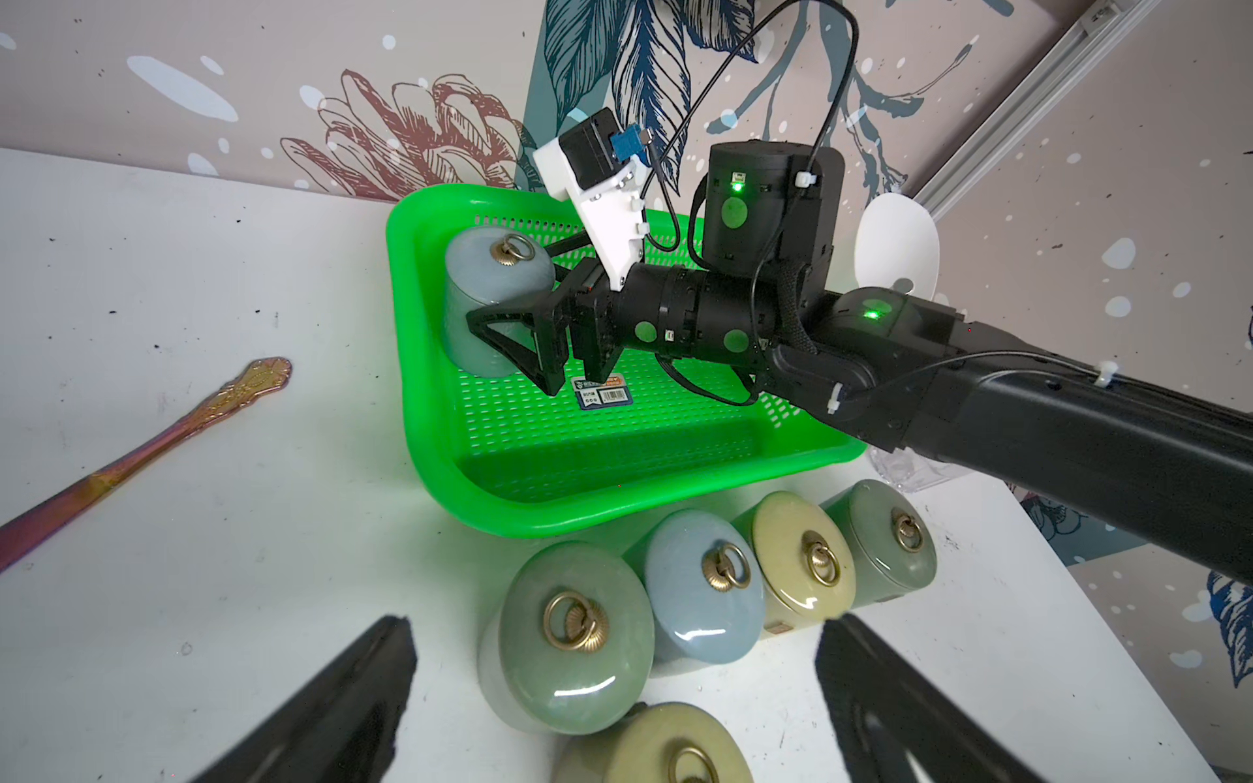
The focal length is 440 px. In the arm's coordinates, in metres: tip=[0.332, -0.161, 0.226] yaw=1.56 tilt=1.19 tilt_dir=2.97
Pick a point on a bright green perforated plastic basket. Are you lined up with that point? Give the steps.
Bright green perforated plastic basket: at (577, 521)
Where the gripper would land if lowered vertically: (476, 718)
Error right in the image ≈ 0.024 m
Error up in the image ≈ 0.073 m
Image right, in the arm's axes = (cos(yaw), sin(yaw)) = (cos(1.56), sin(1.56)) = (0.011, 1.000)
Image up, in the arm's axes = (-sin(yaw), cos(yaw)) = (-1.000, 0.011)
Move = error right * image right + error up * image up = 0.024 * (0.011, 1.000) + 0.073 * (-1.000, 0.011) = (-0.073, 0.025) m
Goal = tip + move = (0.332, -0.161) + (-0.073, 0.025) = (0.259, -0.136) m
Length of the move = sqrt((-0.073)^2 + 0.025^2) = 0.077 m
Lined up (within 0.02 m)? 0.077 >= 0.02, so no
